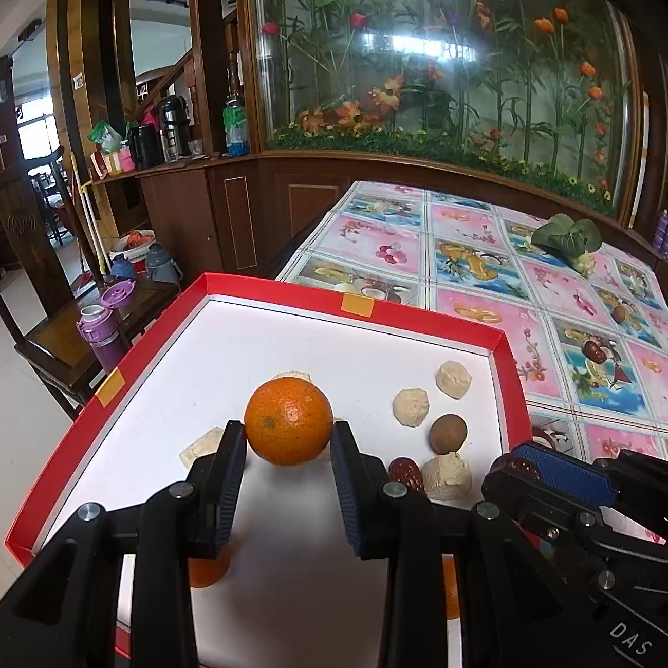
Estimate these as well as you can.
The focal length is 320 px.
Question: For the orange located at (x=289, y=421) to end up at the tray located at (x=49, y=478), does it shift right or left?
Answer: Left.

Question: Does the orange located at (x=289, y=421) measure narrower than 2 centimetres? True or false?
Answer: False.

